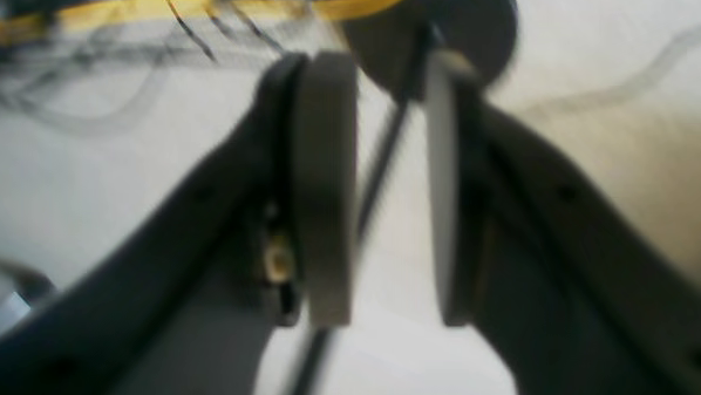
In this image, which is closer: pixel (7, 226) or pixel (280, 244)? Answer in a sentence.
Out of pixel (7, 226) and pixel (280, 244), closest to the camera is pixel (280, 244).
which is nearer, pixel (612, 121) or pixel (401, 313)
Answer in a sentence.
For pixel (612, 121) versus pixel (401, 313), closer to the camera is pixel (612, 121).
Camera distance of pixel (598, 366)? Answer in a sentence.
The camera is separated from pixel (598, 366) by 6.6 cm.
How far back is pixel (662, 183) relative to pixel (104, 313), as seen by the camera? Answer in a sentence.
From the camera, pixel (662, 183) is more distant than pixel (104, 313) by 73.8 cm.
Taking depth into account, what's the distance between pixel (104, 313) and pixel (612, 121)? Answer in a sentence.
A string stretched from pixel (104, 313) to pixel (612, 121) would measure 78.7 cm.
